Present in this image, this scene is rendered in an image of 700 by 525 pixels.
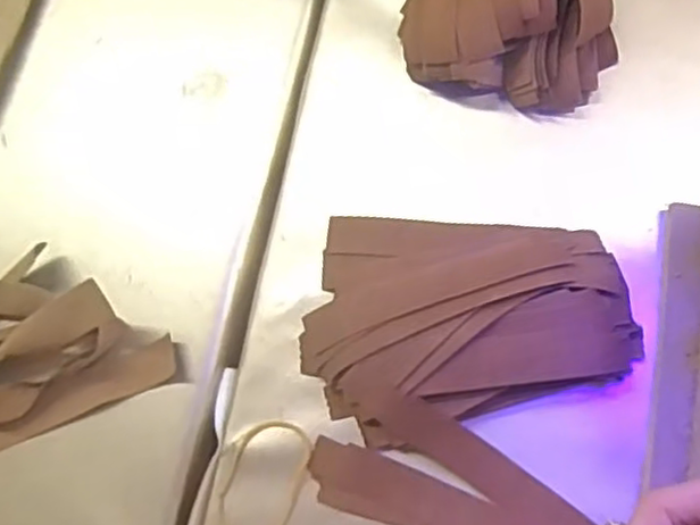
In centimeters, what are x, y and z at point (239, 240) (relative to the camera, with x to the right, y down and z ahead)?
(-5.2, -1.1, 37.9)

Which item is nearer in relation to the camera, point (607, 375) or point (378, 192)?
point (607, 375)

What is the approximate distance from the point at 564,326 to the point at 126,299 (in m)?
0.202

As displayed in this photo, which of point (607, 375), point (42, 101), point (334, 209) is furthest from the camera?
point (42, 101)

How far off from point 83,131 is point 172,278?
0.297 ft

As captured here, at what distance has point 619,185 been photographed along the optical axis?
345 mm

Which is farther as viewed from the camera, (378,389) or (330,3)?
(330,3)

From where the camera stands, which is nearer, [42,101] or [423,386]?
[423,386]

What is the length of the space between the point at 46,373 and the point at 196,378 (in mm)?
64

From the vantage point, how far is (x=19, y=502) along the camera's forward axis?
14.15 inches

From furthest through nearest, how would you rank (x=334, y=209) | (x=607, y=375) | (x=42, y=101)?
(x=42, y=101) → (x=334, y=209) → (x=607, y=375)

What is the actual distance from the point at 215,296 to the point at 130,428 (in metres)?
0.069

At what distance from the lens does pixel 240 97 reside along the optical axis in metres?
0.395

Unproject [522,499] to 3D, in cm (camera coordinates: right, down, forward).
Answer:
(7.4, 10.0, 32.0)

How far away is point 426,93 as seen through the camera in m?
0.371

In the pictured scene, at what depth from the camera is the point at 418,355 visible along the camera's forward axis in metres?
0.322

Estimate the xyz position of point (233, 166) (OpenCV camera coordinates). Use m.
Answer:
(-0.056, -0.048, 0.386)

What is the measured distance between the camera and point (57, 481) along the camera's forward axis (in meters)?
0.362

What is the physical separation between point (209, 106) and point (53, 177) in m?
0.082

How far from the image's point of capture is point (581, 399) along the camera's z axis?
0.327 m

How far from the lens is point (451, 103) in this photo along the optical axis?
36.7 cm

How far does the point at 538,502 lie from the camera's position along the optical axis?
31.9cm

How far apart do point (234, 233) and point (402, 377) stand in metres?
0.115
